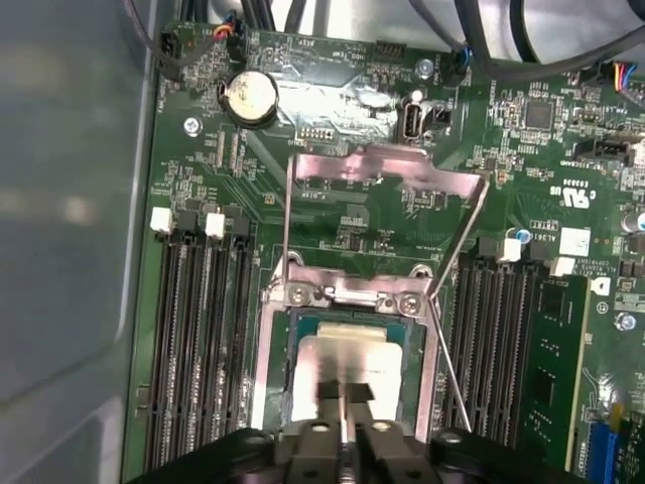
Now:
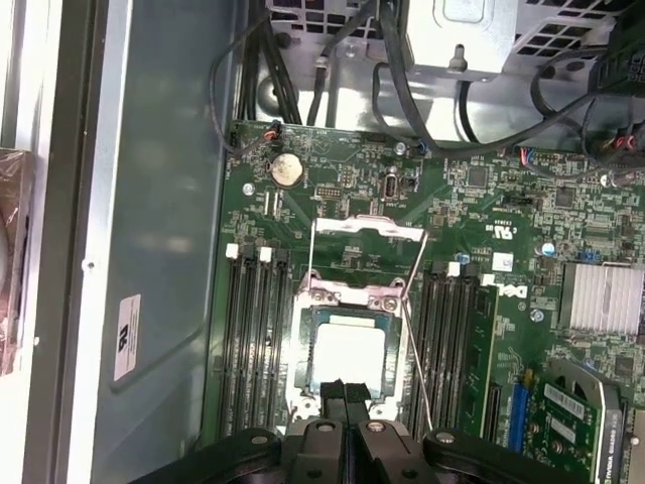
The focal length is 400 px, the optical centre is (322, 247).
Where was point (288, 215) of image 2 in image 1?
[255, 168]
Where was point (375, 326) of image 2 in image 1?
[387, 338]
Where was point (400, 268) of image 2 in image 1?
[424, 251]
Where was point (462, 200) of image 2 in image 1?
[516, 148]
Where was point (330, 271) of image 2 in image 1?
[317, 255]
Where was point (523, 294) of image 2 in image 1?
[604, 290]
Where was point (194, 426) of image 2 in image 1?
out of view
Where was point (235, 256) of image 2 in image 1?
[166, 228]
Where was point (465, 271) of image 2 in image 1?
[528, 253]
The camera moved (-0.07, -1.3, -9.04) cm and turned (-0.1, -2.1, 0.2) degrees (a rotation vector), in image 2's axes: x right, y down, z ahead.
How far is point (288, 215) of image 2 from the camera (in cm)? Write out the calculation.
Same point in image 1: (255, 168)
Lens distortion: small
Without the rotation = (255, 168) rotated by (0.1, 2.1, -0.2) degrees = (270, 168)
Shift in y = 168 − 215 = -47 px
Pixels from centre = 168 − 247 = -79 px
Depth = (focal length × move down − pixels from centre × move ahead) / shift = (400 × (-1.3) − (-79) × (-9.04)) / (-47) = (-520 − 714.16) / (-47) = -1234.16 / (-47) = 26.3 cm
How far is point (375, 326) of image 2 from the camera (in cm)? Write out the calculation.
Same point in image 1: (387, 338)
Lens distortion: small
Without the rotation = (387, 338) rotated by (0.1, 2.1, -0.2) degrees = (402, 338)
Shift in x = 402 − 375 = 27 px
Pixels from centre = 402 − 322 = 80 px
Depth = (focal length × move right − pixels from centre × move ahead) / shift = (400 × (-0.07) − 80 × (-9.04)) / 27 = (-28 − (-723.2)) / 27 = 695.2 / 27 = 25.7 cm
